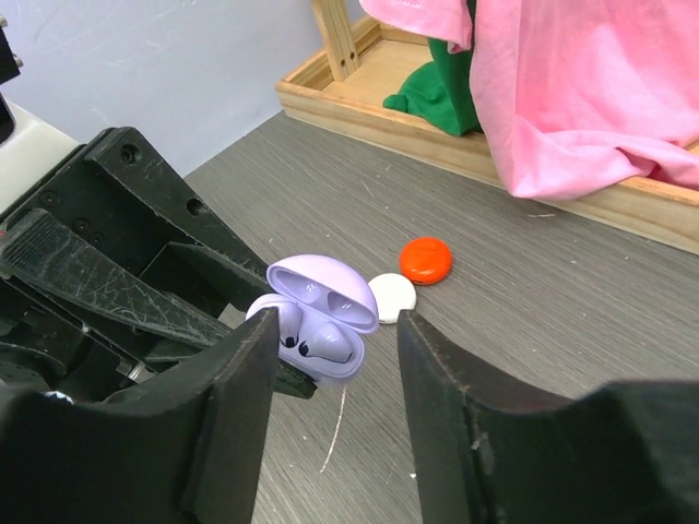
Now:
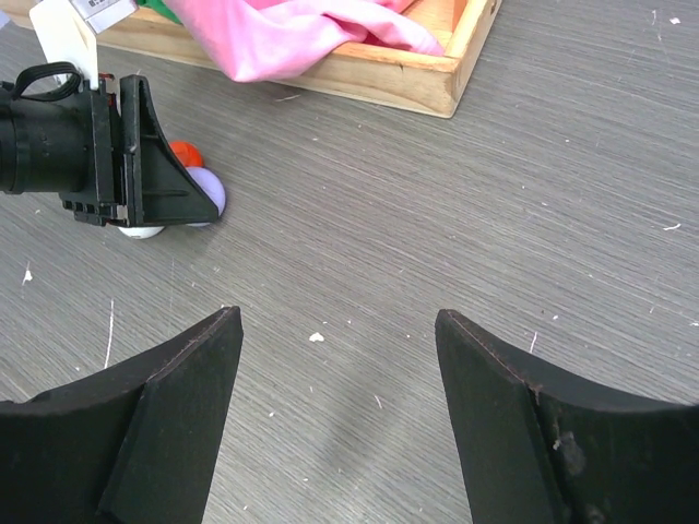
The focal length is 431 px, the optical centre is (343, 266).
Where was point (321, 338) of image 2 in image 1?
hidden
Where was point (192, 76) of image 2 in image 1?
[442, 179]
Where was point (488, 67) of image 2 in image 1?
out of view
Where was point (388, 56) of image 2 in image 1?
[689, 197]
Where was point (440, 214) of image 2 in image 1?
out of view
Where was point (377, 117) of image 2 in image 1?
[648, 252]
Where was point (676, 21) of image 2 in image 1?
out of view
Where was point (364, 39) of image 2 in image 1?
[648, 175]
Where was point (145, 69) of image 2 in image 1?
[395, 165]
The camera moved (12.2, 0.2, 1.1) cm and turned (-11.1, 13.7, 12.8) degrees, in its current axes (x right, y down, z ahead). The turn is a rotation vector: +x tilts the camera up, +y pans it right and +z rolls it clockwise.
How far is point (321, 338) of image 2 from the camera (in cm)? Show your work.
Match in image 1: hidden, so can't triangulate
Depth by eye ~ 31.9 cm
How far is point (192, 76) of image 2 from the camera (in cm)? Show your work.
Match in image 1: (442, 179)
Lens distortion: small
Without the rotation = (442, 179) rotated by (11.1, -13.7, -12.8) degrees = (309, 81)
Disparity in x = 309 - 192 = 117 px
Pixels from centre = 309 - 343 = -34 px
Depth = (focal length * move right - pixels from centre * move ahead) / disparity = (431 * 12.2 - (-34) * 1.1) / 117 = (5258.2 - (-37.4)) / 117 = 5295.6 / 117 = 45.3 cm
